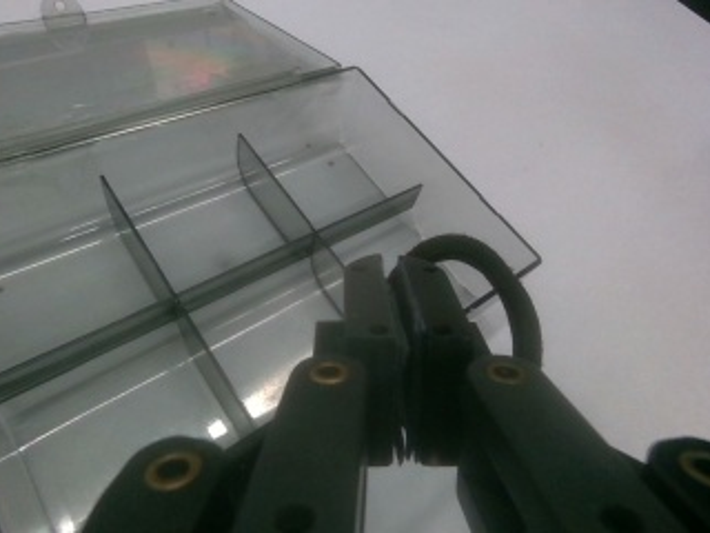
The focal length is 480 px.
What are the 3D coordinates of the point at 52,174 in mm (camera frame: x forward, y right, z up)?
(165, -106, 32)

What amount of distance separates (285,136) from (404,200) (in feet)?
0.217

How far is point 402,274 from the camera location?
0.102m

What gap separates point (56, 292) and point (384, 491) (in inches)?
5.46

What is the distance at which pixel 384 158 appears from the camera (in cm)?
23.3

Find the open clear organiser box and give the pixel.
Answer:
[149, 238]

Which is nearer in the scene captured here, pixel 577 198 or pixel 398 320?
pixel 398 320

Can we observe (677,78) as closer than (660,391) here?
No

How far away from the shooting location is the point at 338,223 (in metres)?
0.197

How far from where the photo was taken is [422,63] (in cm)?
31.4

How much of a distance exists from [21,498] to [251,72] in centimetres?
22.1

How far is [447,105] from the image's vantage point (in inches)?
11.71

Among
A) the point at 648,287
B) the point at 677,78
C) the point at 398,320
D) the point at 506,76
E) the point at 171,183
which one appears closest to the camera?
the point at 398,320

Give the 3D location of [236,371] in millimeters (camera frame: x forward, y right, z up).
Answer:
(177, -44, -39)

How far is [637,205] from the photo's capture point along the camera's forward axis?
29.6 centimetres

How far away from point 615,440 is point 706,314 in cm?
10.7

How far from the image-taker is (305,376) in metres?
0.072

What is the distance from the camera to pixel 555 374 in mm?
215
